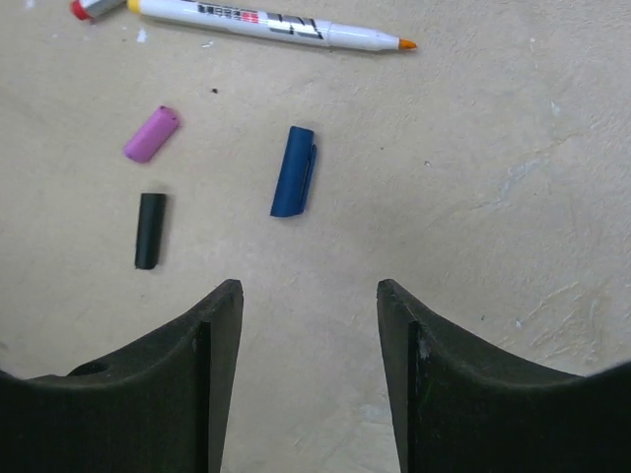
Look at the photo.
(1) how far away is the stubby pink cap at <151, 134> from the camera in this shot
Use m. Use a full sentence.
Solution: From where the picture was taken, the stubby pink cap at <151, 134> is about 0.207 metres away.
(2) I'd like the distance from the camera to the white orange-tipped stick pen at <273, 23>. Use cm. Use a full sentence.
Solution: The white orange-tipped stick pen at <273, 23> sits 18.2 centimetres from the camera.
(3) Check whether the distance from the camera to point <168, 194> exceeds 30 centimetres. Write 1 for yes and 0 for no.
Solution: 0
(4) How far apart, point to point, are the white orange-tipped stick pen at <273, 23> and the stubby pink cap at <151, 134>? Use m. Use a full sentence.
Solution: The estimated distance from the stubby pink cap at <151, 134> to the white orange-tipped stick pen at <273, 23> is 0.079 metres.
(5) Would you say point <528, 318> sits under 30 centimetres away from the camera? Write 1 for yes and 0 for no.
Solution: 1
